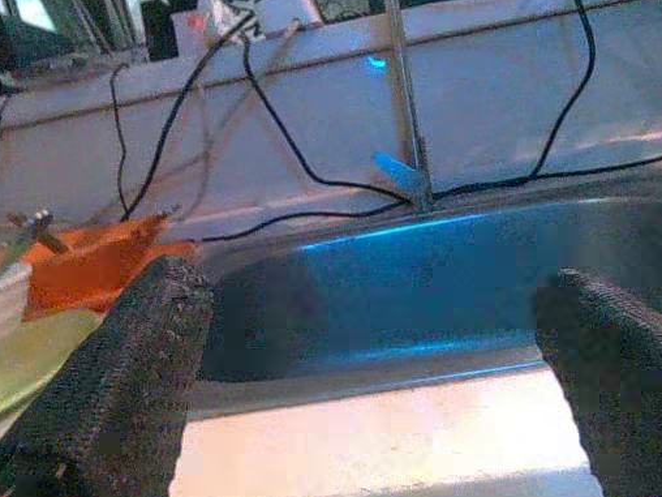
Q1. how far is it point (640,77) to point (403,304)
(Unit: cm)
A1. 38.2 cm

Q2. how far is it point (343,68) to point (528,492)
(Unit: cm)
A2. 53.2 cm

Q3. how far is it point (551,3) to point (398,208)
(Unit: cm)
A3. 27.8 cm

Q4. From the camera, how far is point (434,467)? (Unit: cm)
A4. 17.7 cm

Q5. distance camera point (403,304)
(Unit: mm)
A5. 590 mm

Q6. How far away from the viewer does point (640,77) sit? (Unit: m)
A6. 0.609 m

